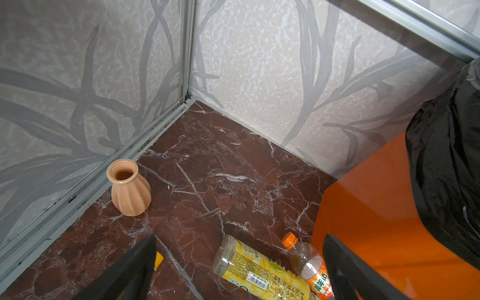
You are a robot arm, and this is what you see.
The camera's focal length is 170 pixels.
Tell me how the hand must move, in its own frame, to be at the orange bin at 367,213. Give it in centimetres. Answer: You'd move 23.3 centimetres to the right, 14.2 centimetres down and 15.7 centimetres forward.
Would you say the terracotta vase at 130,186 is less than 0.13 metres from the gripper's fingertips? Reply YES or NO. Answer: NO.
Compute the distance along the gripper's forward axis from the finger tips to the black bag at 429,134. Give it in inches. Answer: Looks like 6.8 inches.
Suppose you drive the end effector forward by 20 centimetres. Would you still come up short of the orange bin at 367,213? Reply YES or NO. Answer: NO.
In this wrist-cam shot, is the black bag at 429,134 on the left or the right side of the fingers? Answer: Confirmed: right.
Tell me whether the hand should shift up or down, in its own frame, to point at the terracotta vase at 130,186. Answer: It's down.
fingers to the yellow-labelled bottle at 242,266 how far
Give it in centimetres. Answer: Close to 23.5 centimetres.
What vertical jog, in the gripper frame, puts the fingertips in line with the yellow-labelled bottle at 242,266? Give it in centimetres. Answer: The gripper should go 20.6 centimetres down.
